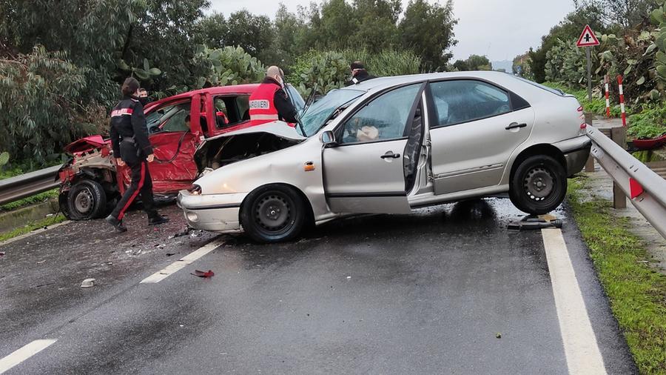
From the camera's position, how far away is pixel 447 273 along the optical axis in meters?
6.21

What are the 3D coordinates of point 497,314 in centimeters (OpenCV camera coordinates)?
(112, 86, 509)

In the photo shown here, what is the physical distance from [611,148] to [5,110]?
9559mm

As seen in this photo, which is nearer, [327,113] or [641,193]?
[641,193]

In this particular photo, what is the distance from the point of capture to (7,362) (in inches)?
192

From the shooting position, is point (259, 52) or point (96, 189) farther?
point (259, 52)

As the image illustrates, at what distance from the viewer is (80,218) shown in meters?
11.0

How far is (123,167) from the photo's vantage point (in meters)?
10.7

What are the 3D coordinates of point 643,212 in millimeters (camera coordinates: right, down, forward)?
(2415, 193, 5844)

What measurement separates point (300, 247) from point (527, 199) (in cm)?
246

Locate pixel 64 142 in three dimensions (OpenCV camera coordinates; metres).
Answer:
(-5.16, -0.86, 14.45)

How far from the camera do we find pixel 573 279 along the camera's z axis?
578cm

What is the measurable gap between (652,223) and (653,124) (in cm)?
961

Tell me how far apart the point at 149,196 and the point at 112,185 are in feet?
5.33

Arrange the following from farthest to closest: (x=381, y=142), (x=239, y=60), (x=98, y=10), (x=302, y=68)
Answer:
(x=302, y=68) > (x=239, y=60) > (x=98, y=10) > (x=381, y=142)

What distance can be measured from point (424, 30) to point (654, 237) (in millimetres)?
61257

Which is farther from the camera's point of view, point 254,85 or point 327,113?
point 254,85

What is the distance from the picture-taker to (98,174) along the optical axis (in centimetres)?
1099

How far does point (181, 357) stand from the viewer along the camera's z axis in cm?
467

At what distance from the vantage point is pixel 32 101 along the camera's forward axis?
12258 millimetres

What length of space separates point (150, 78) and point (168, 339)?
43.4 ft

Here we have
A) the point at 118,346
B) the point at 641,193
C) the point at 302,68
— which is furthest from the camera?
the point at 302,68

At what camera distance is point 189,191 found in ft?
26.8
